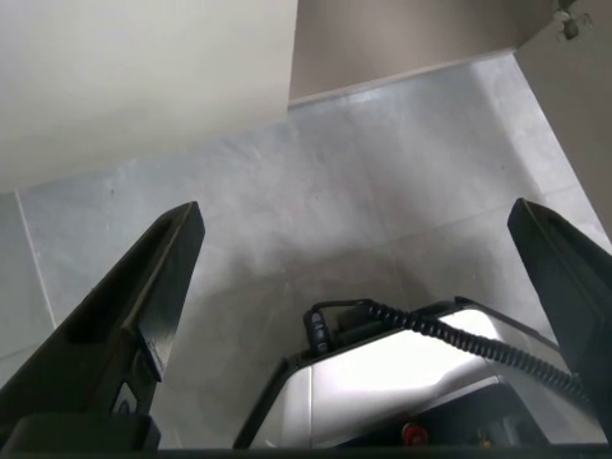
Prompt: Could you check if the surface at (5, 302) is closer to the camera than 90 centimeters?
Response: Yes

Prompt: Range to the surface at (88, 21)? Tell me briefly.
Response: 26.2 centimeters or so.

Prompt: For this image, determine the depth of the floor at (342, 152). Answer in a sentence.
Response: The depth is 70.3 centimeters.

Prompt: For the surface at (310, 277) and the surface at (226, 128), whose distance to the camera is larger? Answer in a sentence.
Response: The surface at (310, 277) is the more distant one.

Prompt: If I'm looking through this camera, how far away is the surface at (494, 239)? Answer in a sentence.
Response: The surface at (494, 239) sits about 71.5 centimeters away.

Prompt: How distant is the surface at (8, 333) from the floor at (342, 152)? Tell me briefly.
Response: Just about 54.9 centimeters.

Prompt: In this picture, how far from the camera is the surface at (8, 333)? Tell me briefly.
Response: About 55.9 centimeters from the camera.

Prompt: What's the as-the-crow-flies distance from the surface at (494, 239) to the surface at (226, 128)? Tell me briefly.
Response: roughly 49.1 centimeters

